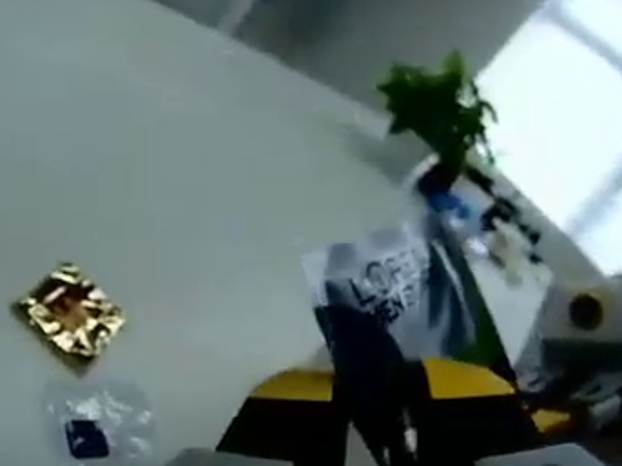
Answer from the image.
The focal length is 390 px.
### How far away does the point at (303, 55) sit from the point where this was shot? (in cm)
287.4

### Please give distance of the point at (416, 214) from the point at (445, 160). (in cm)
27.2

### Depth reading at the point at (358, 82)? (in cm)
264.7

